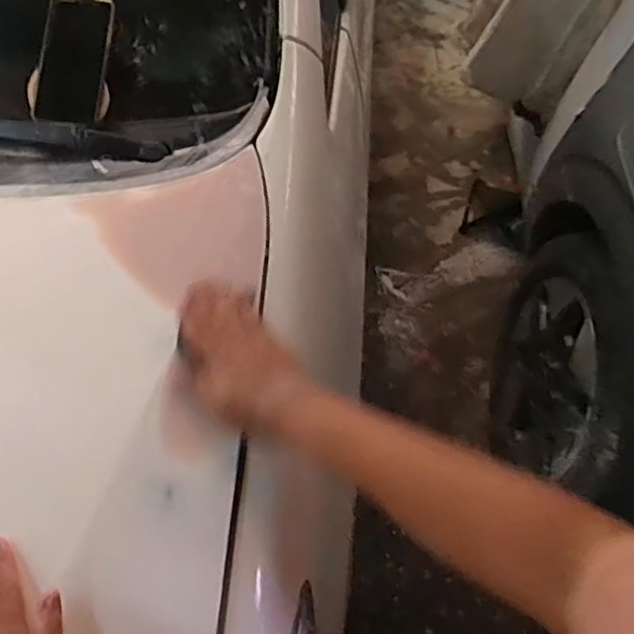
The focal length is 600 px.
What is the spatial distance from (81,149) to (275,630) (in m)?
0.559

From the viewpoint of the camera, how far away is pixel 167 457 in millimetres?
553

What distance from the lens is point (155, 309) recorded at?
60.4 centimetres

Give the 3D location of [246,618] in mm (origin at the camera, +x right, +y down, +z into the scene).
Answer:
(-68, 282, 564)

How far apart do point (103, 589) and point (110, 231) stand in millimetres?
354

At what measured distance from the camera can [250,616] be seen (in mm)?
566

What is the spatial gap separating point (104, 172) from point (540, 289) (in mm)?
1236

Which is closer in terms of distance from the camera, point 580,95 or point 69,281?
point 69,281

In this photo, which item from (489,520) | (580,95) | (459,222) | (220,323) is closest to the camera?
(489,520)

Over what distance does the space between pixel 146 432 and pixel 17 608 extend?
0.176 m

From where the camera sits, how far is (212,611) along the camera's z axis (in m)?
0.532

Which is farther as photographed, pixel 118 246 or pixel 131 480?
pixel 118 246

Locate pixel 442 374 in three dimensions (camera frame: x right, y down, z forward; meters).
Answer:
(0.386, 0.179, 1.960)

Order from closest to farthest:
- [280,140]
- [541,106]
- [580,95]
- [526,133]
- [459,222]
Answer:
[280,140], [580,95], [541,106], [526,133], [459,222]

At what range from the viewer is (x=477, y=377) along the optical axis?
80.93 inches

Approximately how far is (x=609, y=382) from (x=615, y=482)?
0.621 feet

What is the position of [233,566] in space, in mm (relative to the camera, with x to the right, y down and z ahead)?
(-81, 235, 567)

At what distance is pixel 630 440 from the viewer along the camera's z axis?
1193 millimetres

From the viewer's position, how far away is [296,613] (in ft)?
1.971

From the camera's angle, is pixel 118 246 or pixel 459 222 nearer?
pixel 118 246

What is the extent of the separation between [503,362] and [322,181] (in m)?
1.143

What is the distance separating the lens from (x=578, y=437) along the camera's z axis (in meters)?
1.312

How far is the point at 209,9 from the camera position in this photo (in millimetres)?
753
